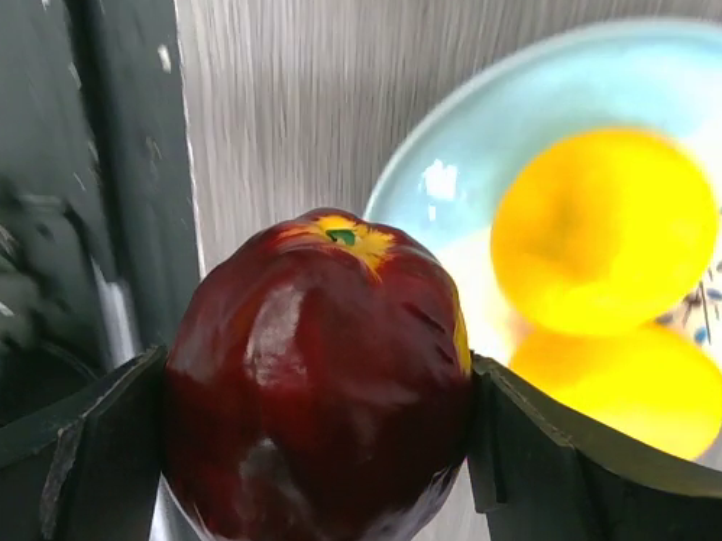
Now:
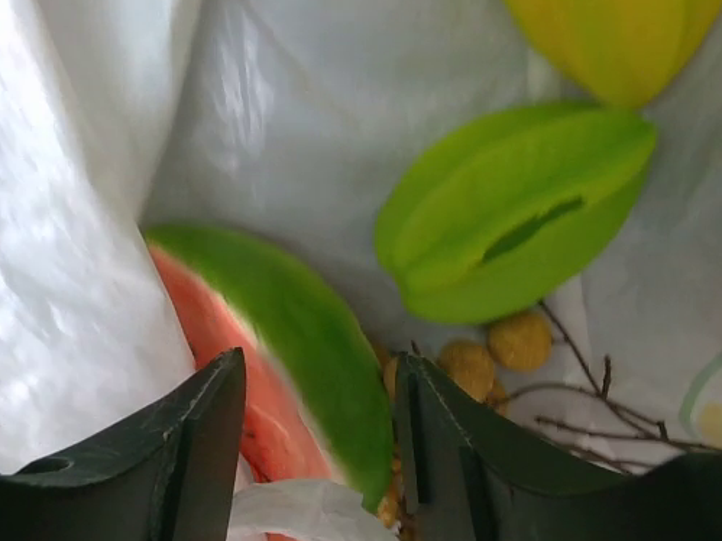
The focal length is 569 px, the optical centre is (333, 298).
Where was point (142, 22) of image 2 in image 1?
out of view
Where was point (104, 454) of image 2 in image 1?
on the gripper
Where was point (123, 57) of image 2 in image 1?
out of view
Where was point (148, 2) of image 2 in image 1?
out of view
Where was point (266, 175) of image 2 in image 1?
out of view
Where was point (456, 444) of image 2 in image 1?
on the gripper
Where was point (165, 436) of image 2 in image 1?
on the gripper
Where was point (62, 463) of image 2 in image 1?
on the gripper
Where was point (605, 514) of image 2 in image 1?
on the gripper
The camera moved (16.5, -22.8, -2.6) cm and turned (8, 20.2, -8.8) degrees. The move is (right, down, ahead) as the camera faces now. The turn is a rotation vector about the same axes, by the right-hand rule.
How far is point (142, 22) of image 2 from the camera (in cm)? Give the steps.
In image 1: out of view, so can't triangulate
Depth ≈ 16.9 cm
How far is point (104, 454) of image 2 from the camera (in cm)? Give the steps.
In image 1: it moves with the camera, so can't triangulate
Depth ≈ 8.0 cm
